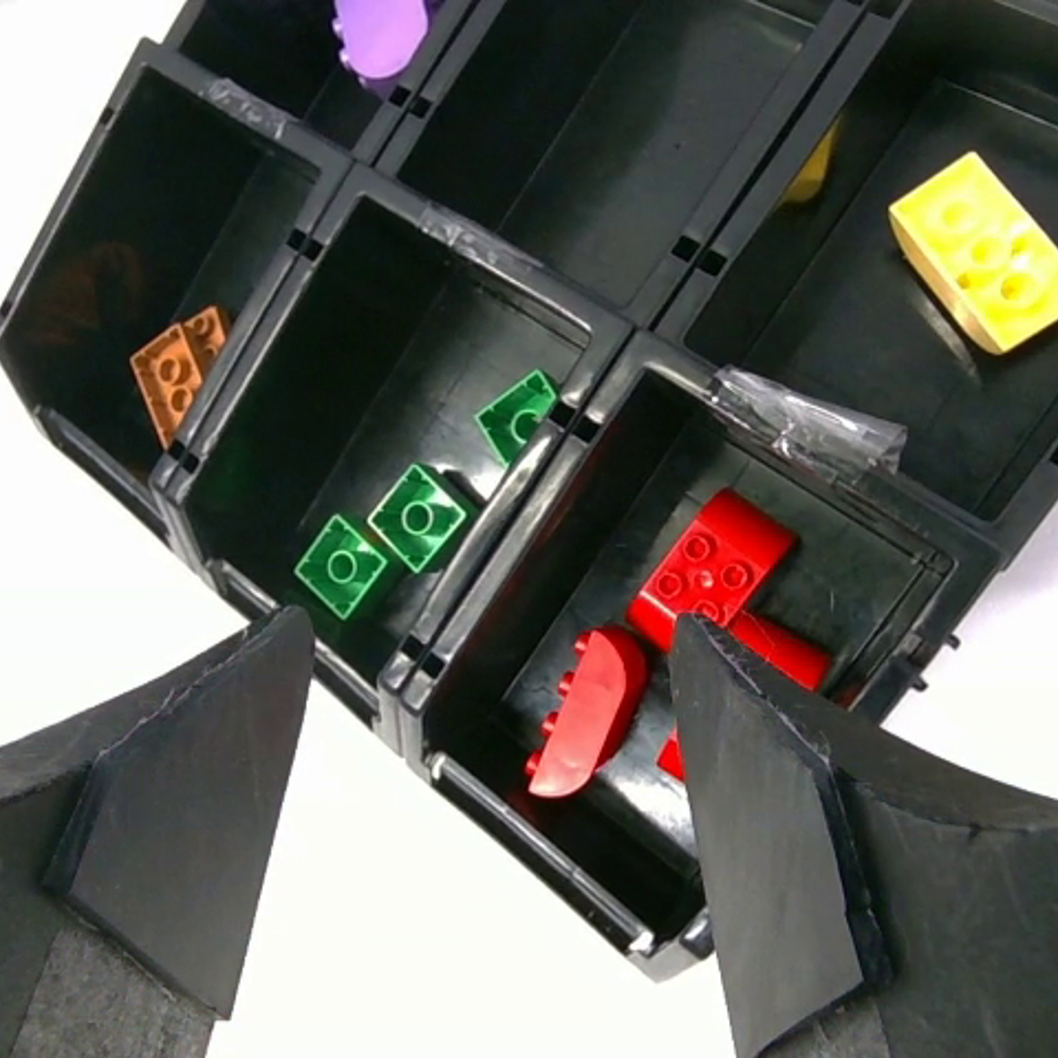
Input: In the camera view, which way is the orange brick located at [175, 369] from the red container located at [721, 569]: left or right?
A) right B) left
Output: B
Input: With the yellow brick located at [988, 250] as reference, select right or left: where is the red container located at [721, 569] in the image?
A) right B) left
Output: B
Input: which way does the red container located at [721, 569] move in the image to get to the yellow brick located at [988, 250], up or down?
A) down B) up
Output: B
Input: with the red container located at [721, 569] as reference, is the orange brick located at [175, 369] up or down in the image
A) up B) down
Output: A
